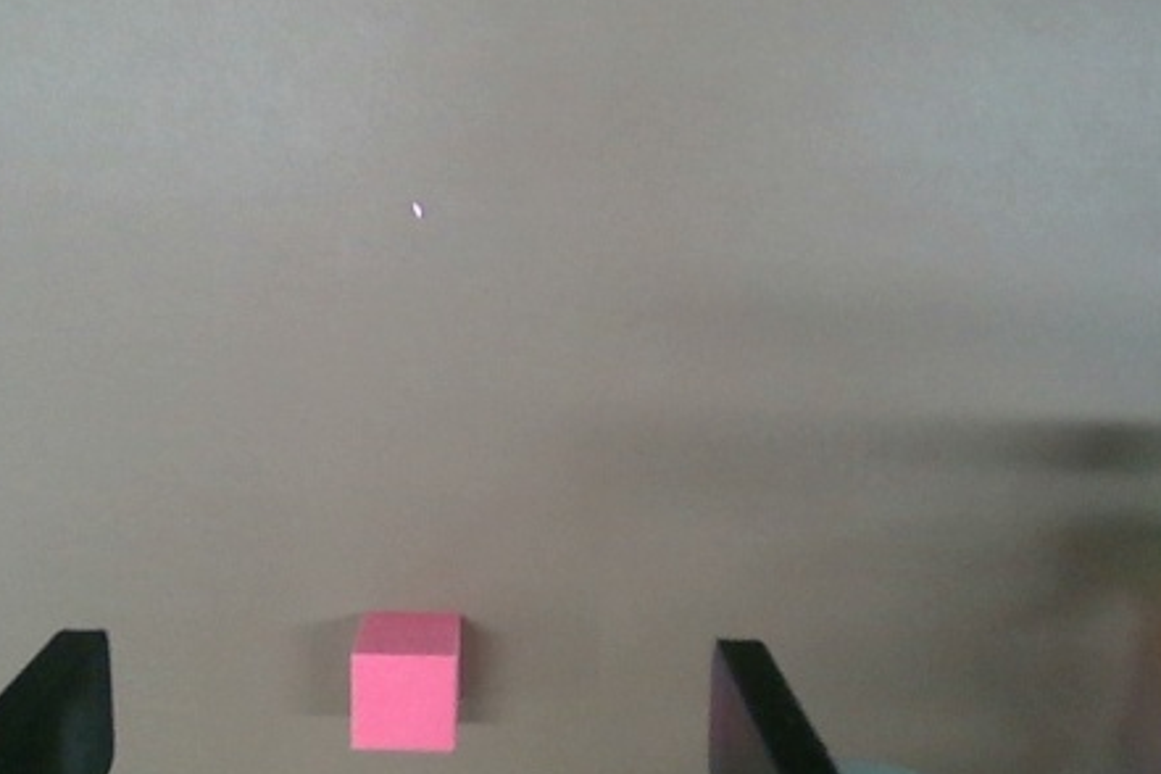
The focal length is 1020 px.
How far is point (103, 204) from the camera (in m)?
0.609
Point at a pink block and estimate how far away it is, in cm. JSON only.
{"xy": [406, 651], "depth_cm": 59.6}
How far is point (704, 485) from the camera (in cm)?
63.0
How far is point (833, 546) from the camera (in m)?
0.634
